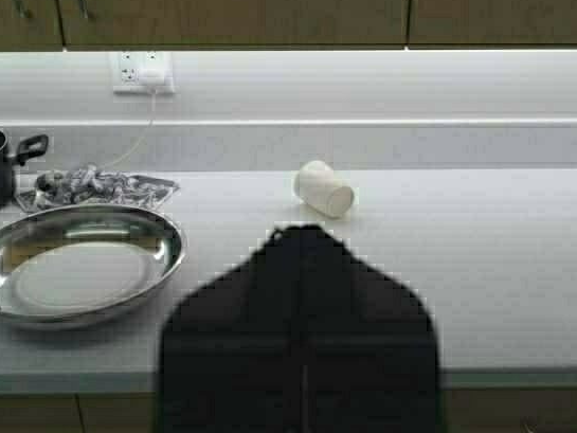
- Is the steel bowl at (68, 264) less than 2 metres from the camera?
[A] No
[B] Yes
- [B] Yes
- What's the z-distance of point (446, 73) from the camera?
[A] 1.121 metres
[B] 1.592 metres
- [A] 1.121 metres
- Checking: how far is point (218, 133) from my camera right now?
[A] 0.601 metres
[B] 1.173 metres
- [B] 1.173 metres
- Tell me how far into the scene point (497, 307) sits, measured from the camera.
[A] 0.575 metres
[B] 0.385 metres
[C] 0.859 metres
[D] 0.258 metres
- [C] 0.859 metres
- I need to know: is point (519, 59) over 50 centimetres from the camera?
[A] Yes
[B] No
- [A] Yes
